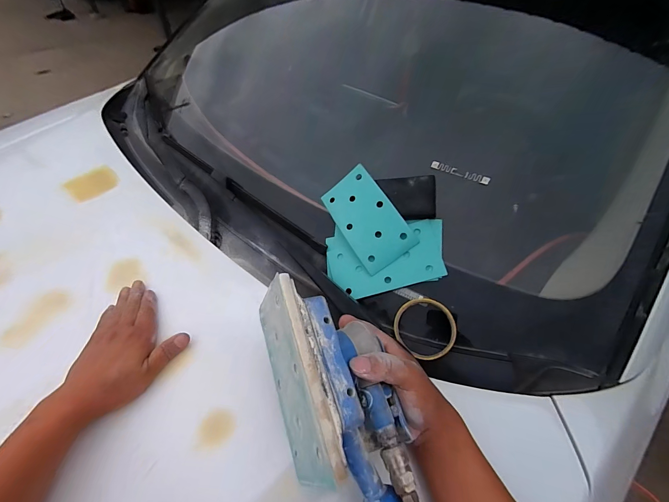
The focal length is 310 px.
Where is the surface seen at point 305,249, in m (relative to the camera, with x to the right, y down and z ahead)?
(-0.056, -0.003, 0.598)

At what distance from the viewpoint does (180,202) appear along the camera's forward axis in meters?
0.780

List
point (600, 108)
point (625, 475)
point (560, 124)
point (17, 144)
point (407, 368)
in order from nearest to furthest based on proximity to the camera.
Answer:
point (407, 368) → point (625, 475) → point (600, 108) → point (560, 124) → point (17, 144)

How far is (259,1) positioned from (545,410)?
157.8cm

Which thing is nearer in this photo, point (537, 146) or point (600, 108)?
point (600, 108)

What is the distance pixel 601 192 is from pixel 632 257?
0.232 metres

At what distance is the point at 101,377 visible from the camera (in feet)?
1.228

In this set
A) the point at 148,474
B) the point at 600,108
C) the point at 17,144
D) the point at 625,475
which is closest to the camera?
the point at 148,474

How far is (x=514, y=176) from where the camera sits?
887 millimetres

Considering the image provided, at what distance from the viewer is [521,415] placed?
0.449 m

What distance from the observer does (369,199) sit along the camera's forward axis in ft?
1.805

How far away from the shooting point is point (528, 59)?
840mm

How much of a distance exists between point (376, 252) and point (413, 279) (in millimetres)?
75

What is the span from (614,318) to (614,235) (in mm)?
145

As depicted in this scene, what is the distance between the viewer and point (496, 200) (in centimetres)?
93.1

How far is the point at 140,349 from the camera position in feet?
1.357

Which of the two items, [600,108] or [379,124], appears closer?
[600,108]

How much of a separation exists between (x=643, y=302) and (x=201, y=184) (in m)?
0.885

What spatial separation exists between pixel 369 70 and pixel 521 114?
0.571 m

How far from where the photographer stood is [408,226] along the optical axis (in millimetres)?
525

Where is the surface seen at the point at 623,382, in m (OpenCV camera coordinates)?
(0.409, 0.186, 0.440)

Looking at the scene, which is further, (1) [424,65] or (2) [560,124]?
(1) [424,65]

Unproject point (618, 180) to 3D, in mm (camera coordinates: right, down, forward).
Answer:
(546, -135, 597)
